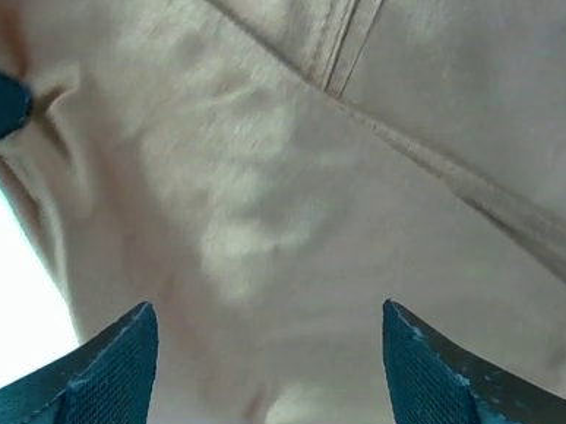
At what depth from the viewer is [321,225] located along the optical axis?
0.609 feet

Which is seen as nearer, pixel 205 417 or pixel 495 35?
pixel 495 35

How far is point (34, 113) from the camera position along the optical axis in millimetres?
175

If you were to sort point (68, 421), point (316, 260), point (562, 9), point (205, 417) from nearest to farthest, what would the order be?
point (68, 421)
point (562, 9)
point (316, 260)
point (205, 417)

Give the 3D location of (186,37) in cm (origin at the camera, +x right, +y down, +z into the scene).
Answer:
(-2.8, -5.0, 16.5)

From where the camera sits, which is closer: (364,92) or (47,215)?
(364,92)

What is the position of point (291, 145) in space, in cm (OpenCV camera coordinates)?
(0.3, -2.0, 17.5)

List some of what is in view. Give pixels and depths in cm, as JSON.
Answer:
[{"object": "cloth", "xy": [394, 132], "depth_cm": 16.9}]

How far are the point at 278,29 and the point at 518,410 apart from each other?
4.65 inches

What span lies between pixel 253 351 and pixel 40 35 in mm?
129

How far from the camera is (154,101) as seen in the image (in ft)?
0.581

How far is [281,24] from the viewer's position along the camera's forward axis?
0.526 ft

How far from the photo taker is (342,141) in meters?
0.172

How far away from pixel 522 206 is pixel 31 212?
156 mm

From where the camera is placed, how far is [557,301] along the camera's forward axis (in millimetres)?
182

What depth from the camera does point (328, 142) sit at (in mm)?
173

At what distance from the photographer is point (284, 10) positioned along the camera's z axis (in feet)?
0.521

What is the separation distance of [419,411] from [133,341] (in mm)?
61
